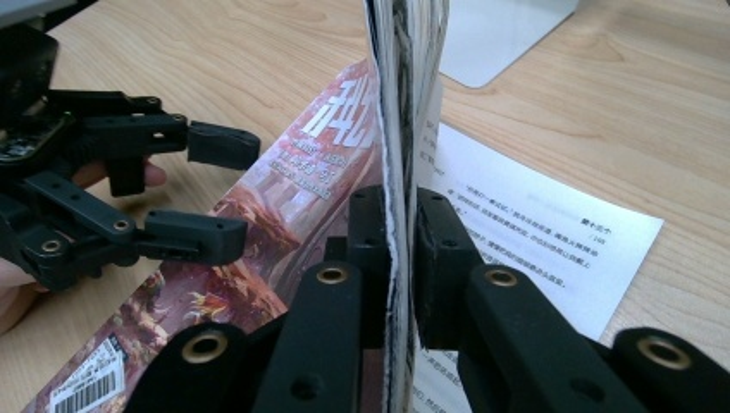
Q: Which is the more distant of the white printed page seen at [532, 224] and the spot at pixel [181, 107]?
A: The spot at pixel [181, 107].
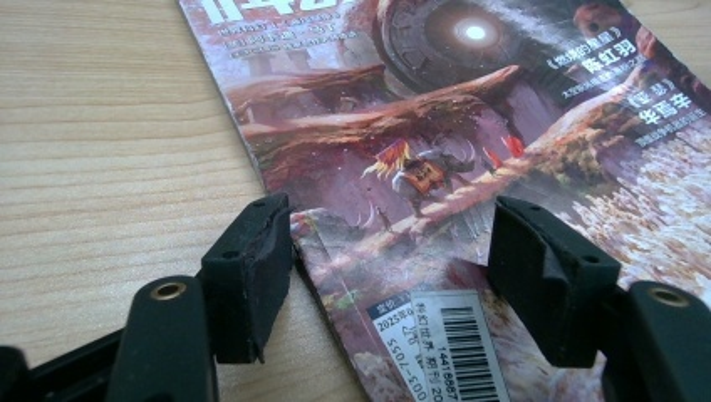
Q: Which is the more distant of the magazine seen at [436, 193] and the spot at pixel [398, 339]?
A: The magazine seen at [436, 193].
